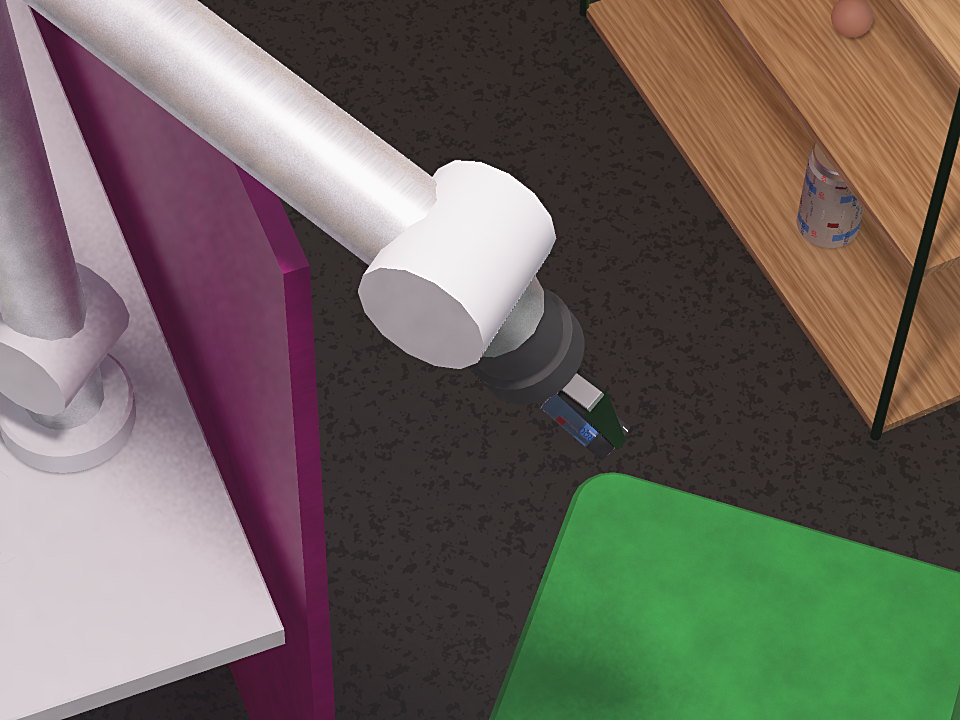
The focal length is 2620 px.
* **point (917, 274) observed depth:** 2.89 m
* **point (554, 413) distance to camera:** 1.96 m
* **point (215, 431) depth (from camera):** 2.46 m
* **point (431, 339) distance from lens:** 1.74 m
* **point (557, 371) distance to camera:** 1.83 m
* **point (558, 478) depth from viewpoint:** 3.12 m
